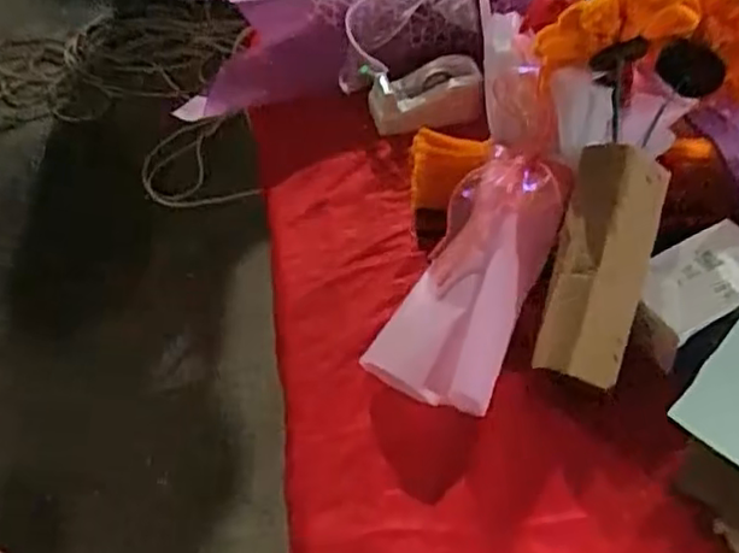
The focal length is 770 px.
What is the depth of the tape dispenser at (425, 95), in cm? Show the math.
Opposite edges: (367, 104), (483, 82)
Actual size ≈ 10.6 cm
Size in the image = √((483 − 367)² + (104 − 82)²) = 118 px
Distance = focal length × actual size / size in the image = 770 × 10.6 / 118 = 69.2 cm
